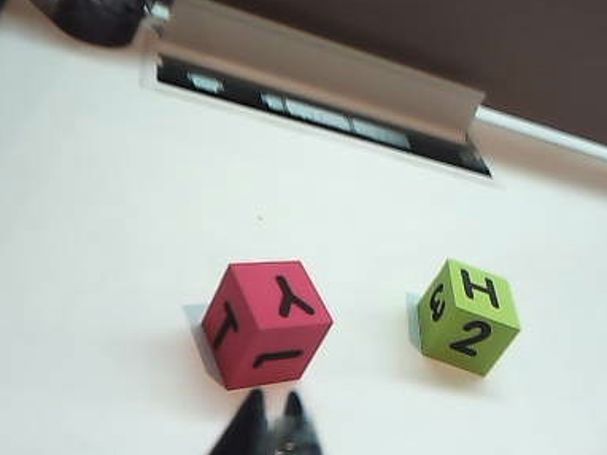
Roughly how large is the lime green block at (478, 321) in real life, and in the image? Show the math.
Real size ≈ 7.2 cm
Edge pixels: (421, 300), (515, 335)
Size in the image = sqrt((515 - 421)^2 + (335 - 300)^2) = 100 px
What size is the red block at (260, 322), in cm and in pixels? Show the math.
Real size ≈ 7.8 cm
Edge pixels: (203, 332), (328, 311)
Size in the image = sqrt((328 - 203)^2 + (332 - 311)^2) = 127 px
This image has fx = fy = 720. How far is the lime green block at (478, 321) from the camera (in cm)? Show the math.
Depth = focal length * real size / size in the image = 720 * 7.2 / 100 = 51.8 cm
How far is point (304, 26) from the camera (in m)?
0.785
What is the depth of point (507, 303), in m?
0.509
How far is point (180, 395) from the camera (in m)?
0.394
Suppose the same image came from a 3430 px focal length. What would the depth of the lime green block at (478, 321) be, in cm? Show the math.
Depth = focal length * real size / size in the image = 3430 * 7.2 / 100 = 247.0 cm
